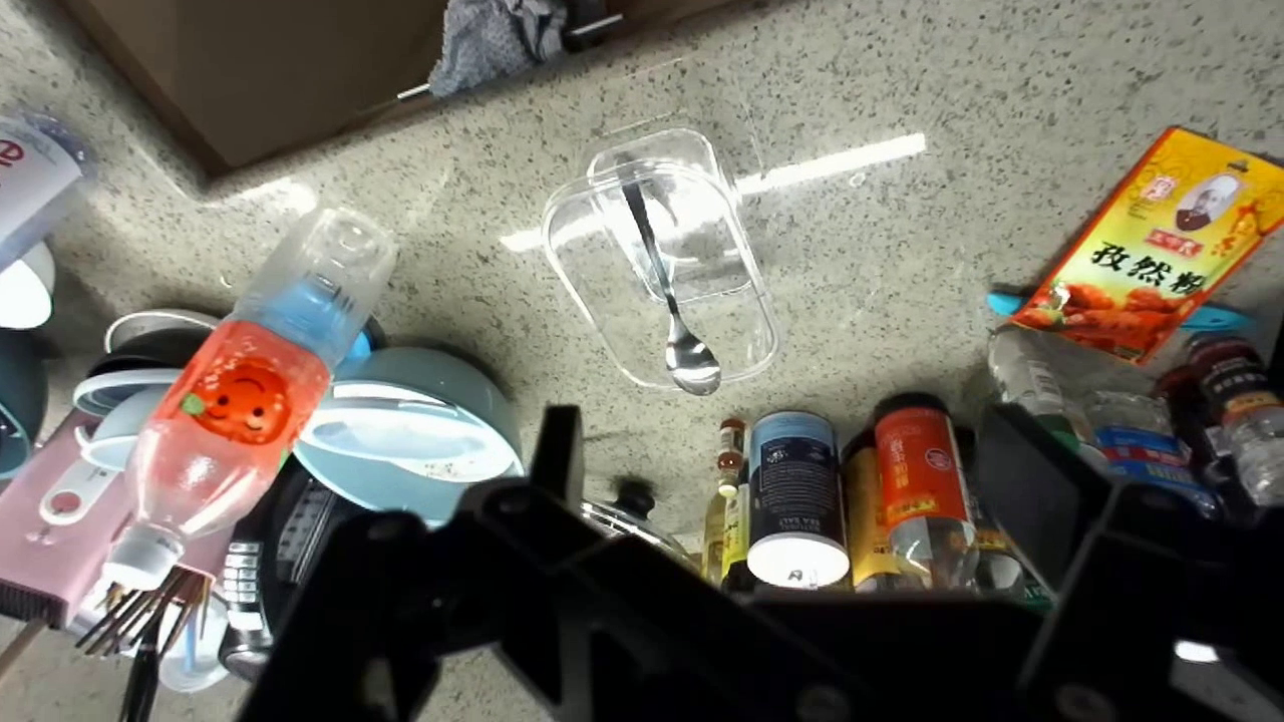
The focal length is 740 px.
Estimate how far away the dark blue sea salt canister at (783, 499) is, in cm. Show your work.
True size ≈ 7.7 cm
Opposite edges: (750, 499), (839, 499)
Size in pixels = 839 - 750 = 89 px
Distance = focal length * true size / size in pixels = 740 * 7.7 / 89 = 64.0 cm
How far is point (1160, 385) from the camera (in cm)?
61.1
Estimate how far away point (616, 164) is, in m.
0.531
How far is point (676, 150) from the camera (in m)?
0.518
